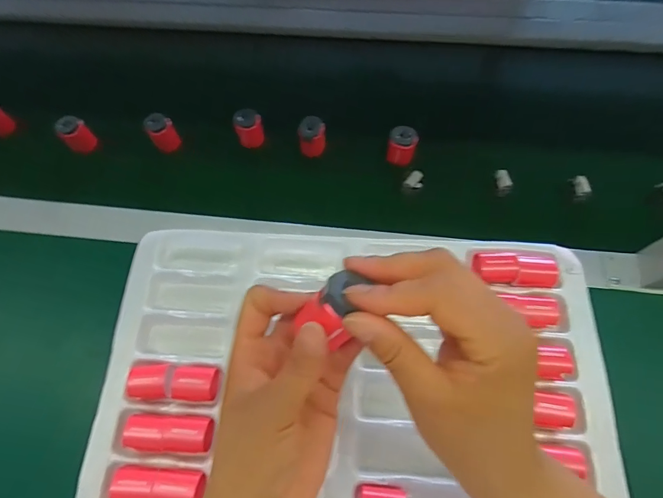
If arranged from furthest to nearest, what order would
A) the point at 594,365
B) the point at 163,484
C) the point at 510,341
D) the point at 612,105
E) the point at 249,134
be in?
the point at 612,105
the point at 249,134
the point at 594,365
the point at 163,484
the point at 510,341

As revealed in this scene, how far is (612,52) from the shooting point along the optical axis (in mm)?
566

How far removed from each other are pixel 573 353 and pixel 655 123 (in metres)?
0.322

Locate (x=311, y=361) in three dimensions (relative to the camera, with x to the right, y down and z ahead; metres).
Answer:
(-0.011, 0.060, 0.216)

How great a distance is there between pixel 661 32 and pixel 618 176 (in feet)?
0.619

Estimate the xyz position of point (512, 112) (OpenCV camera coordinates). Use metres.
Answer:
(0.277, -0.210, 0.635)

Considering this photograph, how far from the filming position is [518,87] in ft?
2.069

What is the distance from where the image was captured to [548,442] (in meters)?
0.367

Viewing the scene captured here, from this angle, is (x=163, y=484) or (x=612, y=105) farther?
(x=612, y=105)

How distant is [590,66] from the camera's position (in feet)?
1.894

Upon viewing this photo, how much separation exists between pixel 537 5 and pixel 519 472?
0.656 meters

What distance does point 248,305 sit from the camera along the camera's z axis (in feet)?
0.831

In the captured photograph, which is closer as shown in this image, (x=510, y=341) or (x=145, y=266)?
(x=510, y=341)

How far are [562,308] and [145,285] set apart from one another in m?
0.414

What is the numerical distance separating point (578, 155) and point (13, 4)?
112.0 cm

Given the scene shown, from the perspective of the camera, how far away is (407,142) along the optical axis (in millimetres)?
475

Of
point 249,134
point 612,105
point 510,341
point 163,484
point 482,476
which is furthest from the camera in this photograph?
point 612,105

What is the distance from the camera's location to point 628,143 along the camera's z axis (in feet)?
1.727

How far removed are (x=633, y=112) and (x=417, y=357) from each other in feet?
1.711

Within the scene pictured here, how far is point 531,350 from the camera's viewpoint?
0.193 metres

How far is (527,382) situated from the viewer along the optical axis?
0.196m

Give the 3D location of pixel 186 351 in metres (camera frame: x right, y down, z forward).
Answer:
(-0.154, 0.108, 0.427)
